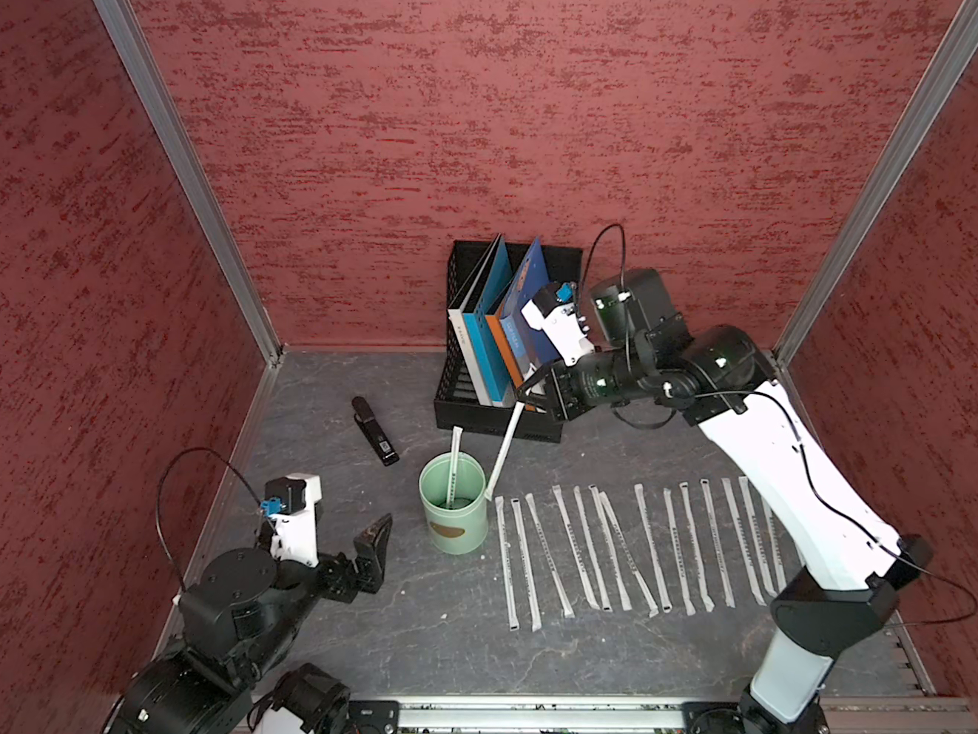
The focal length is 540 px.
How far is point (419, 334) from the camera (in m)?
1.242
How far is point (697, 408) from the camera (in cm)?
47.1
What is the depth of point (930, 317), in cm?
85.2
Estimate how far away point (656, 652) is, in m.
0.830
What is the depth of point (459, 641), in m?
0.836
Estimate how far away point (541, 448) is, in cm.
106.3
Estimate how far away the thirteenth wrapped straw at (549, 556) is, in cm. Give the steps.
Opposite edges: (527, 493), (571, 619)
Physical size ≈ 23.0 cm
Apparent size = √((571 − 527)² + (619 − 493)²) = 133 px
Depth = focal length × physical size ÷ apparent size = 540 × 23.0 ÷ 133 = 93.4 cm
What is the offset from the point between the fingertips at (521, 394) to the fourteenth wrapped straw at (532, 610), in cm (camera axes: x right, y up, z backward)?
2.4, -34.5, -19.1
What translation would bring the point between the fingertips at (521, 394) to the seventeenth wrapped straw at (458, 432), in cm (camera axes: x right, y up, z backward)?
-9.5, -5.9, -18.4
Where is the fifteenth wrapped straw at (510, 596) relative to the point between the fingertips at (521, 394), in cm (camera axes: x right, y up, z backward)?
-1.1, -33.0, -20.8
